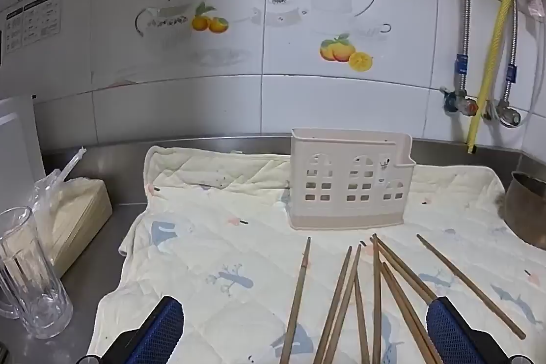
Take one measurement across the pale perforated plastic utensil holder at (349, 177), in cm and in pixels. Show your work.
Real size ≈ 15.6 cm
Opposite edges: (351, 228), (354, 130)
Size in the image = √((354 − 351)² + (228 − 130)²) = 98 px
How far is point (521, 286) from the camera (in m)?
0.347
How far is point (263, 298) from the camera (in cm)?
33.0
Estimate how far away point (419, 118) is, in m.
0.565
